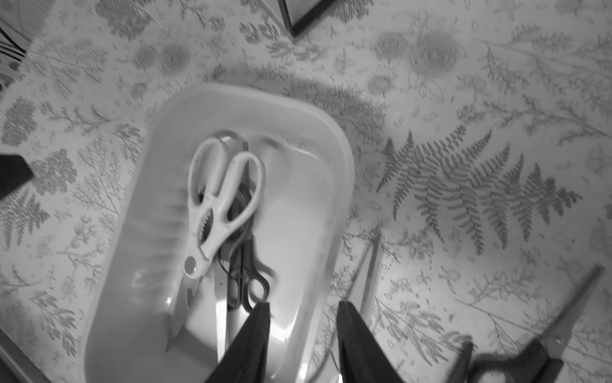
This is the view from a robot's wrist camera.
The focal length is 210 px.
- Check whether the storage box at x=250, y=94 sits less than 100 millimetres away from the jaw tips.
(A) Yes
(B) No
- (B)
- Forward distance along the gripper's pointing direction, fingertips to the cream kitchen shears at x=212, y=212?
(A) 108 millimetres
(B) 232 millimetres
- (A)
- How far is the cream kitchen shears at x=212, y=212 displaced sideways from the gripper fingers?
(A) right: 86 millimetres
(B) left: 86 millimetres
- (B)
